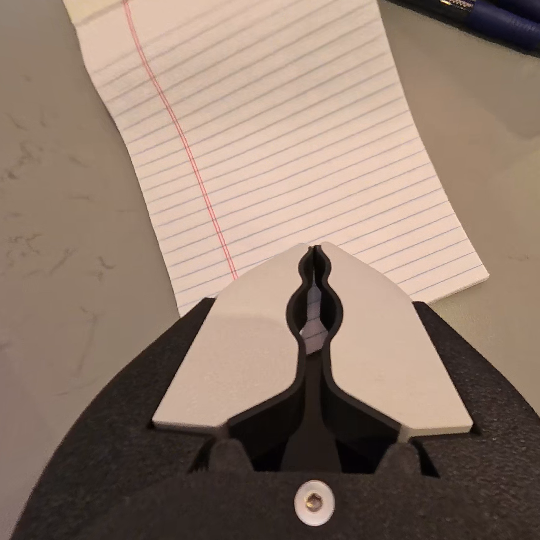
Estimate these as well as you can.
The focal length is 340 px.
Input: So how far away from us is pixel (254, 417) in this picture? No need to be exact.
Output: 66mm
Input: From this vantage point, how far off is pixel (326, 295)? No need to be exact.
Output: 100mm
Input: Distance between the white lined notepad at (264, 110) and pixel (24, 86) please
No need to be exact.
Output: 124mm
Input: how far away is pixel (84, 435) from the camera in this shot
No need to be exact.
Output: 67mm
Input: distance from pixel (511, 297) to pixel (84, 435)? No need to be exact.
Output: 154mm
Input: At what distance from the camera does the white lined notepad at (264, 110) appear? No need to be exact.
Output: 171mm
